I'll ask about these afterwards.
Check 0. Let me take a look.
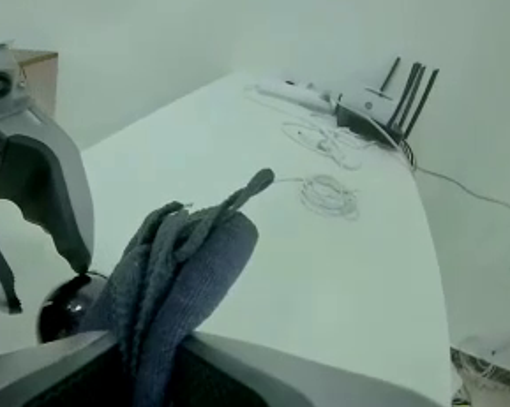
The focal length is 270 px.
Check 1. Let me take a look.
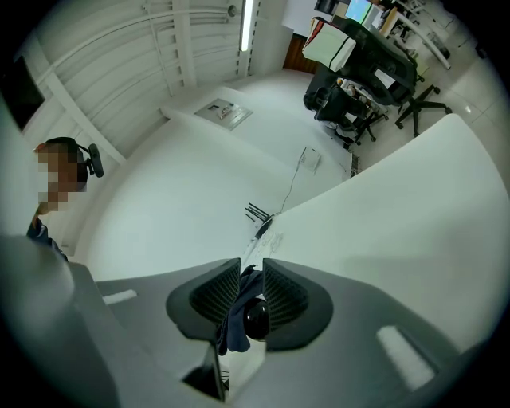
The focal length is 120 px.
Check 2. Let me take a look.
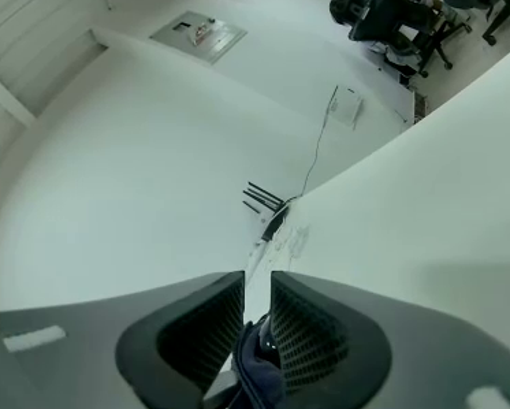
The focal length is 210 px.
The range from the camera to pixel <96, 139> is 1.12m.
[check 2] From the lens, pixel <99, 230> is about 1.03m away.
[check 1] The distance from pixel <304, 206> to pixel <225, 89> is 2.06m.
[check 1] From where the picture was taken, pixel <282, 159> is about 1.13m away.
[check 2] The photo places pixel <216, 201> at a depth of 1.15m.
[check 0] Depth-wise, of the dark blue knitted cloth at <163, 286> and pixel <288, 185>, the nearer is the dark blue knitted cloth at <163, 286>.
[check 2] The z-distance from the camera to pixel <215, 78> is 1.13m.
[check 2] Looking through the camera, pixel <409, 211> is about 0.22m away.
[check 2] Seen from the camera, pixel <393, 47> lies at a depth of 1.18m.
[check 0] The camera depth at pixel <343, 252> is 0.38m.
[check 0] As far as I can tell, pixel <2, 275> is 0.08m from the camera.
